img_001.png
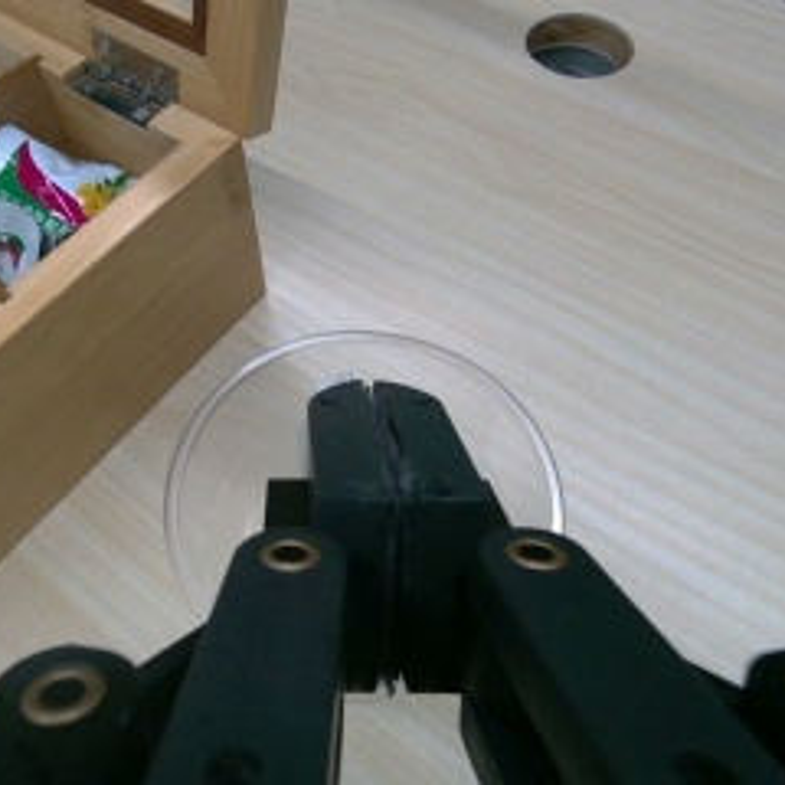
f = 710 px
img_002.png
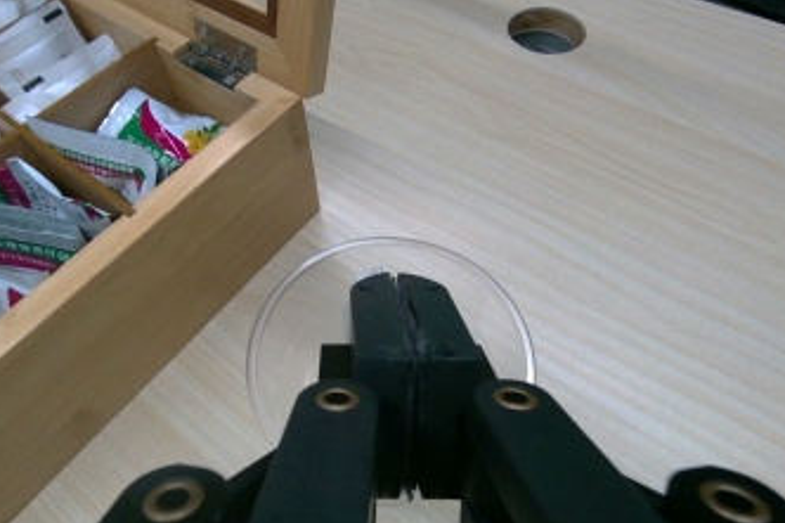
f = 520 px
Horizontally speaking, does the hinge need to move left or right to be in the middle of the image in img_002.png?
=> Right.
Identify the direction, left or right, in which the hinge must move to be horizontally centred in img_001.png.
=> Right.
